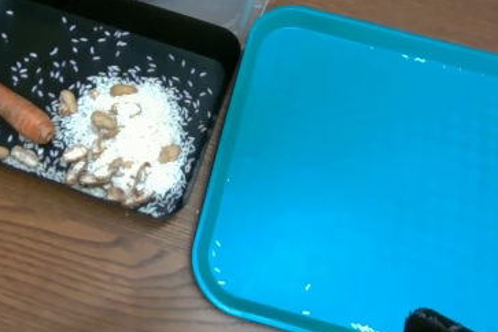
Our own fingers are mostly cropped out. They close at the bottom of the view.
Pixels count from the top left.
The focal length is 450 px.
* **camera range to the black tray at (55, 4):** 445 millimeters
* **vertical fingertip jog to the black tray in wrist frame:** 24 millimeters up
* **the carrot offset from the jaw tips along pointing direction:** 301 millimeters
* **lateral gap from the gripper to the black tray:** 138 millimeters left
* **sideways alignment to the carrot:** 148 millimeters left
